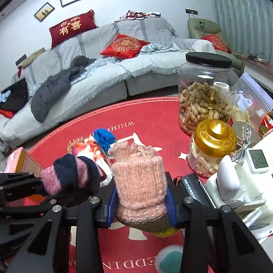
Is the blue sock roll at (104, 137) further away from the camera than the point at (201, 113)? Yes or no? yes
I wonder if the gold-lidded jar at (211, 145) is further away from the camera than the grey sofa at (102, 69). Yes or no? no
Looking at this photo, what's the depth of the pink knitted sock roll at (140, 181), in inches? Roughly 3.4 inches from the viewpoint.
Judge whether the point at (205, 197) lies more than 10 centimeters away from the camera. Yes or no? yes
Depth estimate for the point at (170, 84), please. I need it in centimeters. Roughly 117.4 centimeters from the viewpoint.
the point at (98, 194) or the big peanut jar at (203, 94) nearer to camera The point at (98, 194), it seems.
